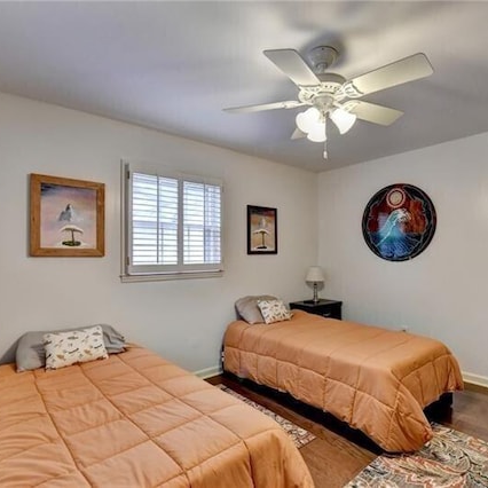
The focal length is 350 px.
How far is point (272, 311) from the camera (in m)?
3.81
